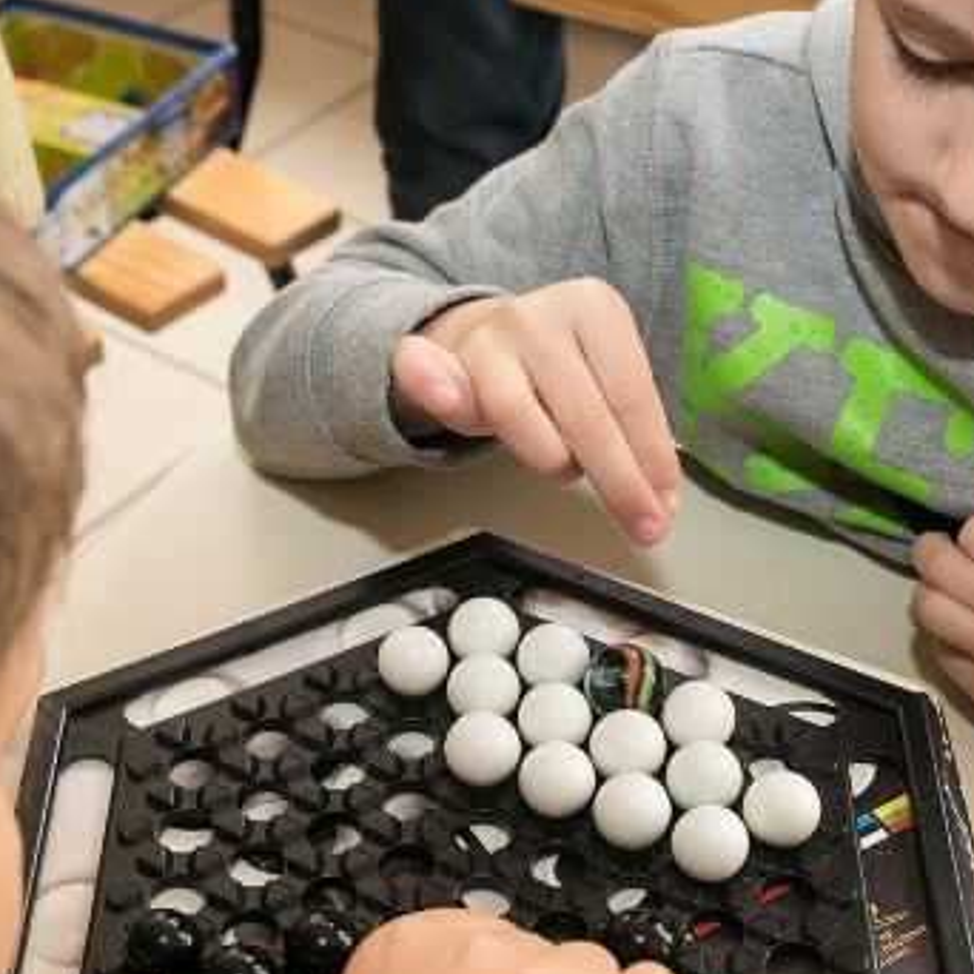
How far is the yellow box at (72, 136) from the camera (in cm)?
149.1
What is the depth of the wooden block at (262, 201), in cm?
149.8
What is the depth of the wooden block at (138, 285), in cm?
172.3
